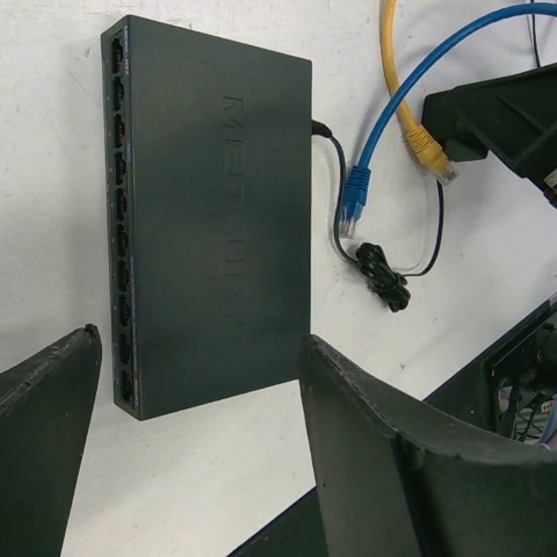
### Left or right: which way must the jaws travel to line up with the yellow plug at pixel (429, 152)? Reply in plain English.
Looks like right.

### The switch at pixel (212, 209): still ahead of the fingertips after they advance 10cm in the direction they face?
No

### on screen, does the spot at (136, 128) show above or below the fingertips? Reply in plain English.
In the picture, the spot at (136, 128) is above the fingertips.

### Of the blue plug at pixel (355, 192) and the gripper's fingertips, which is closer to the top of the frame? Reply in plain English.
The blue plug at pixel (355, 192) is nearer the top of the frame than the gripper's fingertips.

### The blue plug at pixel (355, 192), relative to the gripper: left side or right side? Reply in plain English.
Right, as far as I can tell.

